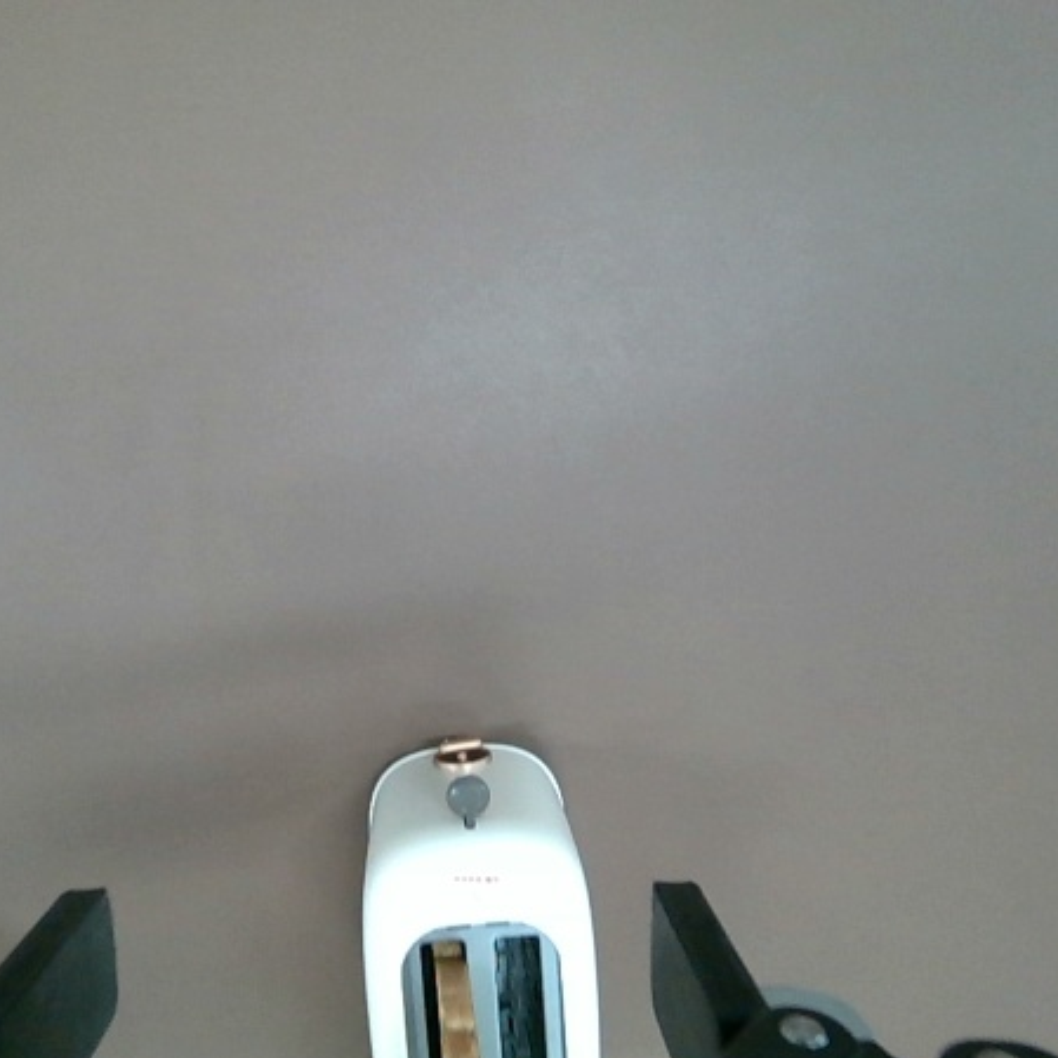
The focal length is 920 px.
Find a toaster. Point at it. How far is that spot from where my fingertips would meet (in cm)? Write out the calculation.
Where the fingertips would meet: at (384, 901), depth ≈ 16.4 cm
Toaster: at (479, 931), depth ≈ 51.6 cm
Ahead = object depth − fingertip depth = 51.6 − 16.4 = 35.2 cm
Right of the fingertips ≈ 3.1 cm
Down from the fingertips ≈ 14.6 cm
Total distance = √(ahead² + right² + down²) = √(35.2² + 3.1² + 14.6²) = 38.2 cm
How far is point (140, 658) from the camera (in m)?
0.647
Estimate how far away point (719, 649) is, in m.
0.642
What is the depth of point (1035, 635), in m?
0.639
